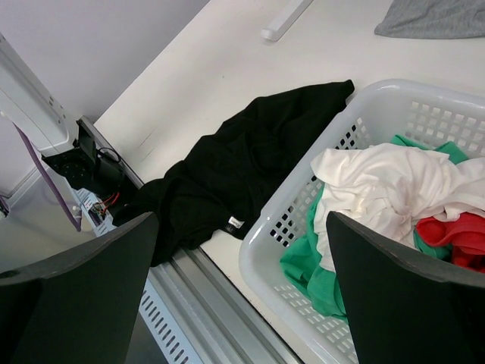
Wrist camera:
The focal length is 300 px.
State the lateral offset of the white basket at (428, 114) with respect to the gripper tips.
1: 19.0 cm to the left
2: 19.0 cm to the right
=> 2: 19.0 cm to the right
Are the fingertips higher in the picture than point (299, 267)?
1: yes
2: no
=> 1: yes
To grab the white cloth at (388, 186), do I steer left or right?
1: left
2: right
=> 2: right
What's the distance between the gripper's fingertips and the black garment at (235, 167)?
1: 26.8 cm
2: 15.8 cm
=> 1: 26.8 cm
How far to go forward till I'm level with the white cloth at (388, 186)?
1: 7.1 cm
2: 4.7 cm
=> 1: 7.1 cm
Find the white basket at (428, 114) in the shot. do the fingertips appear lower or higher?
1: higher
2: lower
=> 2: lower
